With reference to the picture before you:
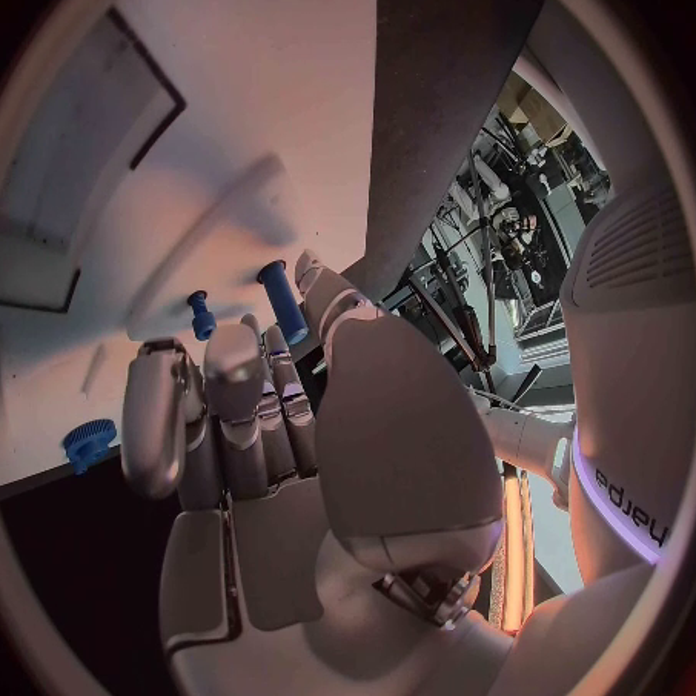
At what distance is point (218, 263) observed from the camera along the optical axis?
93 millimetres

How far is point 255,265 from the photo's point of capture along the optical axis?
11.6 cm

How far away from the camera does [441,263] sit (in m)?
0.63

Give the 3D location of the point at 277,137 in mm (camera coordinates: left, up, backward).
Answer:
(27, 67, -63)

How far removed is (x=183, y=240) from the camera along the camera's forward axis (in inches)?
2.65

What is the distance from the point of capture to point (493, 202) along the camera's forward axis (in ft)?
5.60

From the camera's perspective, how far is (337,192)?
115mm

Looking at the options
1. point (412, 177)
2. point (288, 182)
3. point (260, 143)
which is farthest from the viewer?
point (412, 177)

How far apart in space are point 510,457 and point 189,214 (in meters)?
0.54

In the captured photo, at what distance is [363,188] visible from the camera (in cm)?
12.7

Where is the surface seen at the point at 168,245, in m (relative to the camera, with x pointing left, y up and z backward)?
(0.075, 0.036, -0.063)

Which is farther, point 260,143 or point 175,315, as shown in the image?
point 175,315

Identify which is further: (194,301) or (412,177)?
(412,177)

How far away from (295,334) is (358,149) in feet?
0.31

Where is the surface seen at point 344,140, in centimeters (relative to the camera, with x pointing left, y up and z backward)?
(0.0, 8.2, -8.4)

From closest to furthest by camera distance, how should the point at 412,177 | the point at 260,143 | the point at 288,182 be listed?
1. the point at 260,143
2. the point at 288,182
3. the point at 412,177

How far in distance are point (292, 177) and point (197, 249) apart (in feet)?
0.17

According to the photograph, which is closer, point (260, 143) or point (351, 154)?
point (260, 143)

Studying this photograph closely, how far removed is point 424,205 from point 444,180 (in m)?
0.03

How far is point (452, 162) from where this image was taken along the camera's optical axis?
0.516ft

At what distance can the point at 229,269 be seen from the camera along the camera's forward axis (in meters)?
0.10

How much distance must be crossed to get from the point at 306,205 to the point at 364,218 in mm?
72

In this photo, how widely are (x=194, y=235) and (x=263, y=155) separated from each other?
0.04 m
